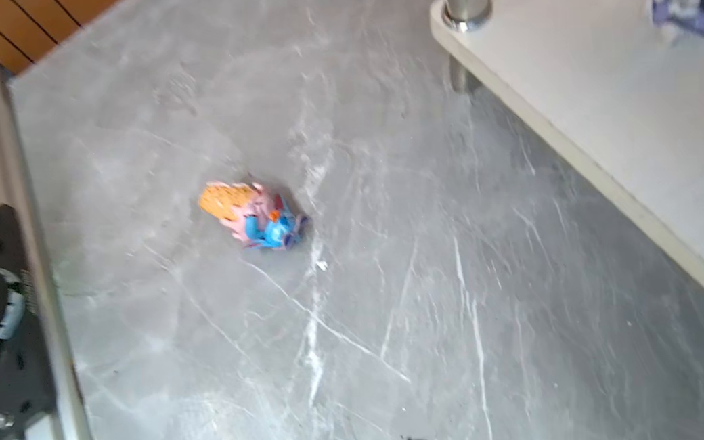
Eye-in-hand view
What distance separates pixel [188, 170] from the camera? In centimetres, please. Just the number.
38.0
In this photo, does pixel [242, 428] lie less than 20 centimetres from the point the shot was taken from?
no
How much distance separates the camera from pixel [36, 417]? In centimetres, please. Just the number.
31.9
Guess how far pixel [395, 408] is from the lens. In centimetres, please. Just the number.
27.6
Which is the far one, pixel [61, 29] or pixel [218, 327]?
pixel [61, 29]
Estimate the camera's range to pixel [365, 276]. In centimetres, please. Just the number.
31.1
